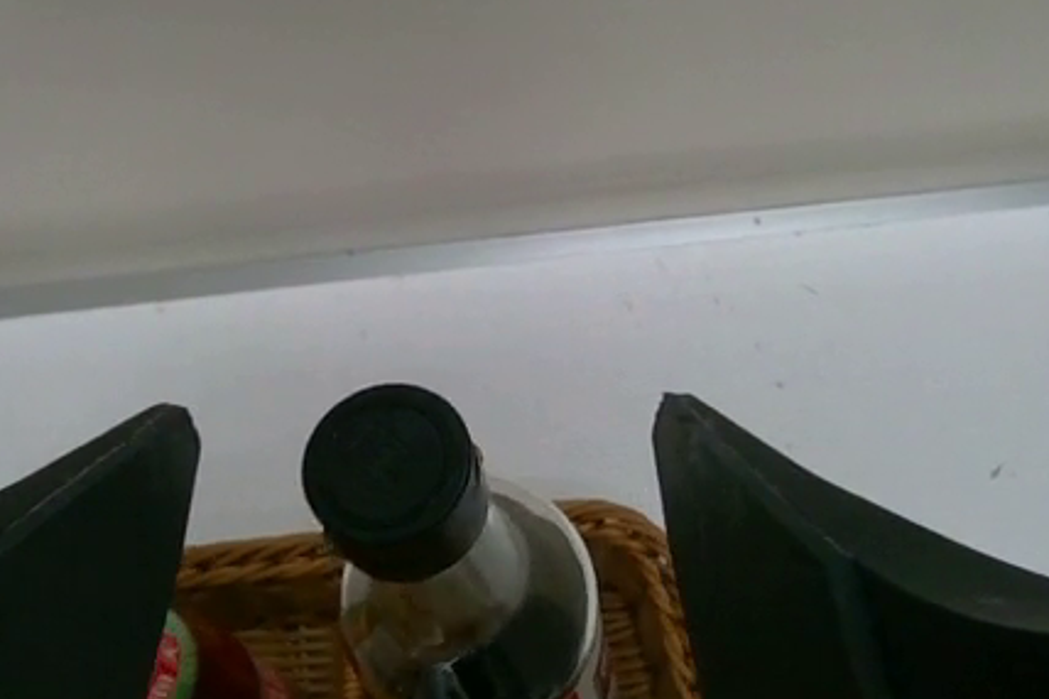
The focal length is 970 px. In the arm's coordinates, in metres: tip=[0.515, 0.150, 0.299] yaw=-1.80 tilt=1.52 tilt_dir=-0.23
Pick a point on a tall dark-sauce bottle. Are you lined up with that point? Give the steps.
Tall dark-sauce bottle: pixel (476, 643)
Going straight down, the gripper lands at: (445, 487)
Gap right in the image ~ -0.004 m
Gap up in the image ~ -0.004 m
Image right, in the arm's axes = (cos(yaw), sin(yaw)) = (cos(-1.80), sin(-1.80)) = (-0.227, -0.974)
Image up, in the arm's axes = (-sin(yaw), cos(yaw)) = (0.974, -0.227)
Move = gap right * image right + gap up * image up = -0.004 * (-0.227, -0.974) + (-0.004) * (0.974, -0.227) = (-0.003, 0.005) m
New position = tip + move = (0.515, 0.150) + (-0.003, 0.005) = (0.512, 0.155) m
Distance to move = sqrt((-0.003)**2 + 0.005**2) = 0.006 m
Lined up (within 0.02 m)? 0.006 < 0.02, so yes
